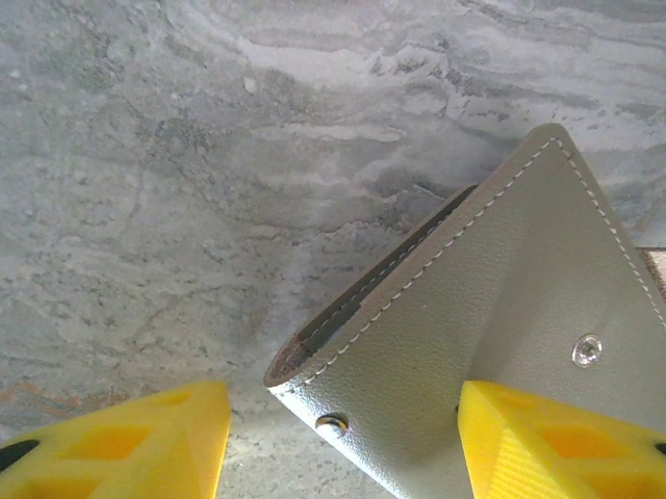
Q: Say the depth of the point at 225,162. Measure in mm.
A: 85 millimetres
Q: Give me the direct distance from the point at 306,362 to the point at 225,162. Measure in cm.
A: 4.4 centimetres
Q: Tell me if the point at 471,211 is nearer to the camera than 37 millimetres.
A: no
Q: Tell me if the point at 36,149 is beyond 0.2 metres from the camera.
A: no
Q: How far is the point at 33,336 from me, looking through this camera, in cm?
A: 8.3 centimetres
